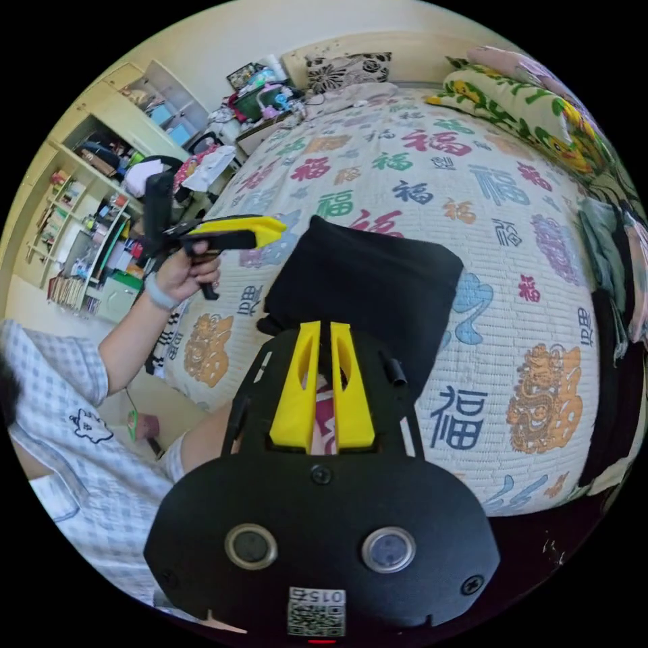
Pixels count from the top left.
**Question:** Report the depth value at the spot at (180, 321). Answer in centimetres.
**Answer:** 47.1

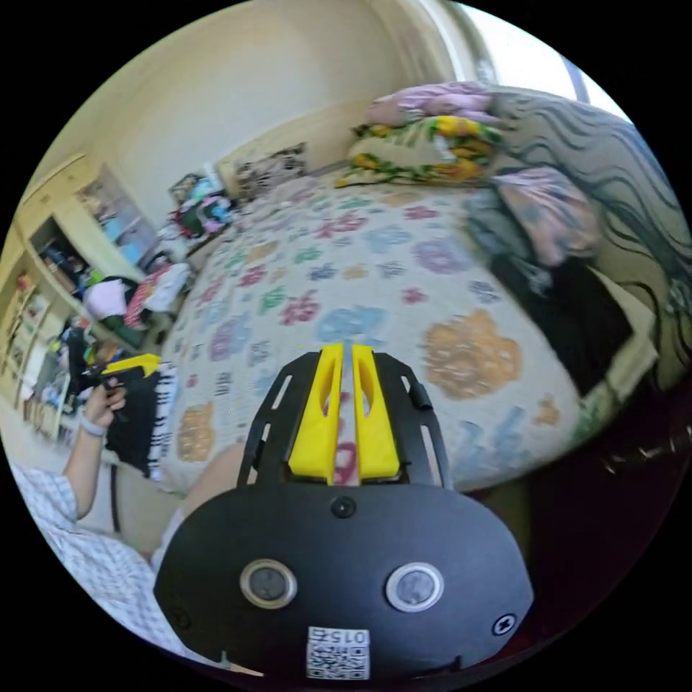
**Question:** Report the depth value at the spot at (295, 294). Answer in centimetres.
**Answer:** 55.1

